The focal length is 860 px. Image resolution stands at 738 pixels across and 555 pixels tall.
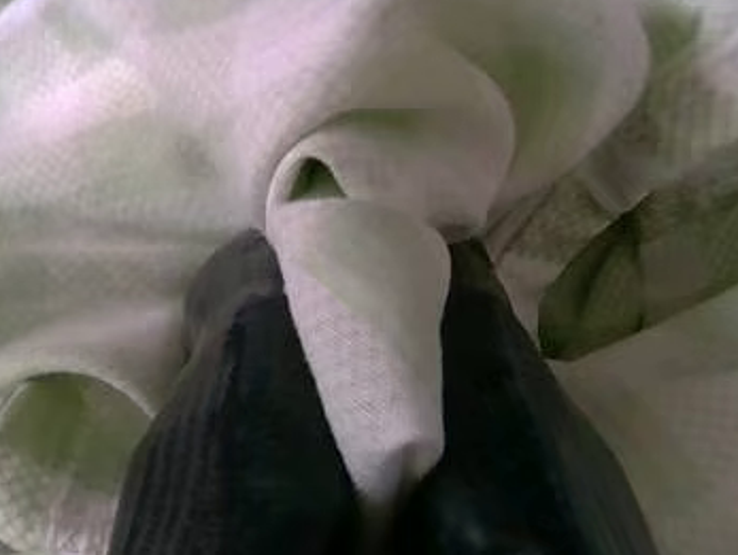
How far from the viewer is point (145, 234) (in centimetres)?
9.0

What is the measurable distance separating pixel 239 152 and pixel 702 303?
54mm

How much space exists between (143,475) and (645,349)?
56mm

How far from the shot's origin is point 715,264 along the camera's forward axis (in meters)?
0.11

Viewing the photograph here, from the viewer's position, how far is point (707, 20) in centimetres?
9.2

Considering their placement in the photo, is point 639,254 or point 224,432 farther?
point 639,254

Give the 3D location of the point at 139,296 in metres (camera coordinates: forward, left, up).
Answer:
(0.089, 0.024, -0.002)

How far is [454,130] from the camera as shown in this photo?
7.6 cm

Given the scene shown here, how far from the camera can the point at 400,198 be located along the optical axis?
2.76 inches

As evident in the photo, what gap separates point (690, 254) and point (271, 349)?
6.6 cm

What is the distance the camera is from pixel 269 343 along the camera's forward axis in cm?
6.3

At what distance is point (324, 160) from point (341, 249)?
10 millimetres

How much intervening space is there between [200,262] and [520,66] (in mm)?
37

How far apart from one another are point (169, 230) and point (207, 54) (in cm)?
1.9

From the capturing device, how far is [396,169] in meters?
0.07

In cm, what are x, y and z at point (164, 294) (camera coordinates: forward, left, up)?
(8.9, 2.2, -0.2)

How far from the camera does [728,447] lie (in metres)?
0.09

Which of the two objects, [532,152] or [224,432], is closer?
[224,432]

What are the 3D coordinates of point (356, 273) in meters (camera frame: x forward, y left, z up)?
(0.063, 0.001, 0.000)

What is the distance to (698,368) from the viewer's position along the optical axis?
93mm

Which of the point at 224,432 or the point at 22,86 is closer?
the point at 224,432
